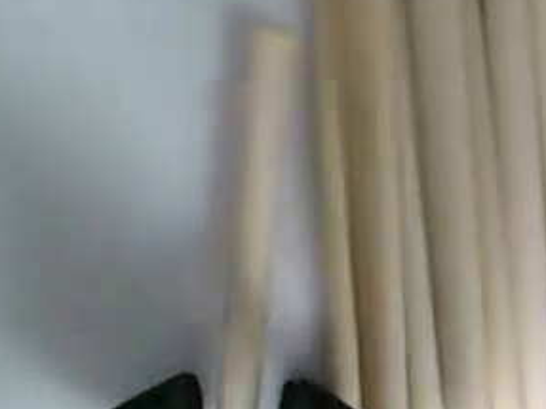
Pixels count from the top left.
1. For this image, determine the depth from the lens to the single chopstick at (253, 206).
~0.124 m
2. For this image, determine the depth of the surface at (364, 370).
~0.136 m
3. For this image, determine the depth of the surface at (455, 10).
~0.129 m
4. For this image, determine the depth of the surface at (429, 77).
~0.130 m
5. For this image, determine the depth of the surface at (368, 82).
~0.128 m
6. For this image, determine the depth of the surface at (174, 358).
~0.129 m
